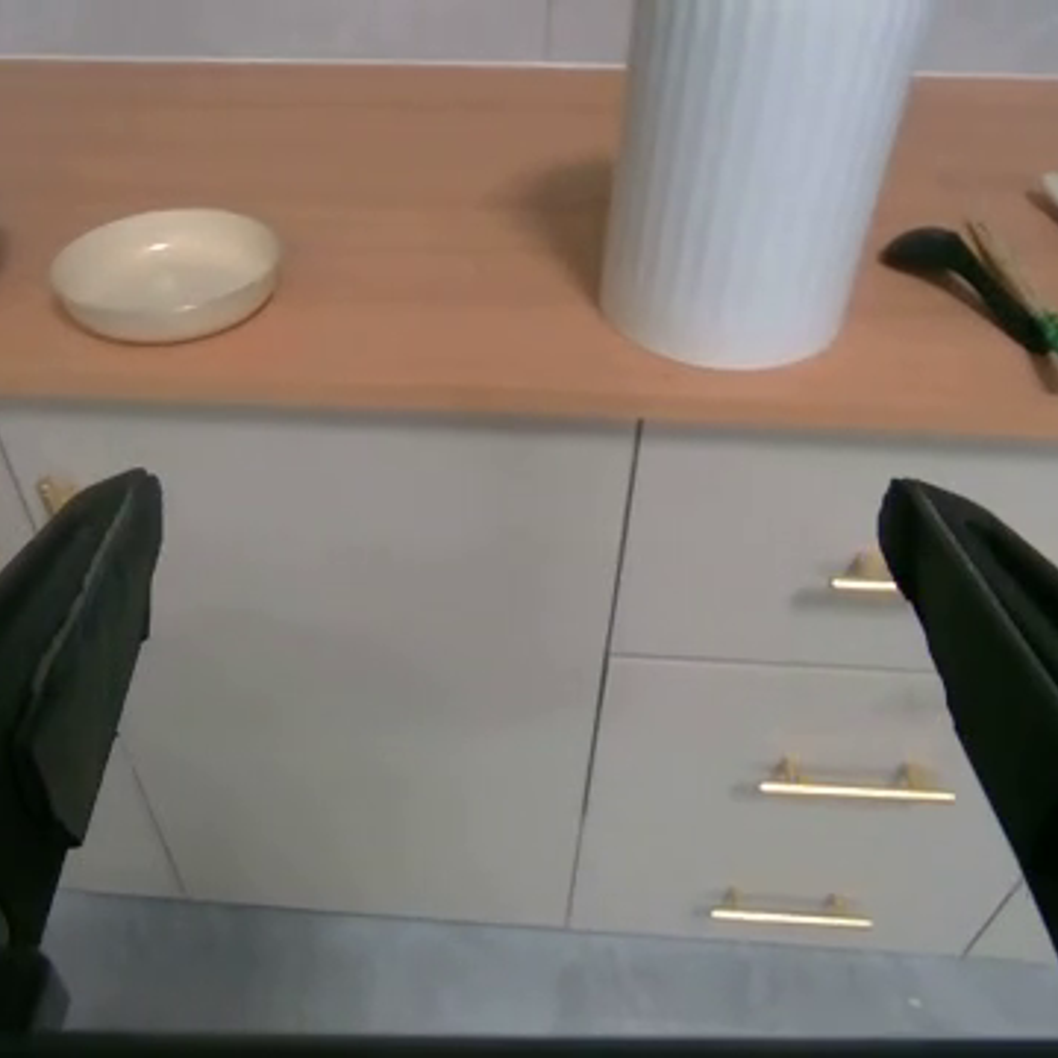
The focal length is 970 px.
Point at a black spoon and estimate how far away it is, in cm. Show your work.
Location: (927, 251)
Edges: (899, 235), (1040, 320)
Apparent size = √((1040 − 899)² + (320 − 235)²) = 165 px
True size ≈ 10.2 cm
Depth = focal length × true size / apparent size = 970 × 10.2 / 165 = 60.0 cm
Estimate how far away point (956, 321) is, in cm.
57.0
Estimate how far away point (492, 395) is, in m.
0.508
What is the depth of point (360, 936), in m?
1.039
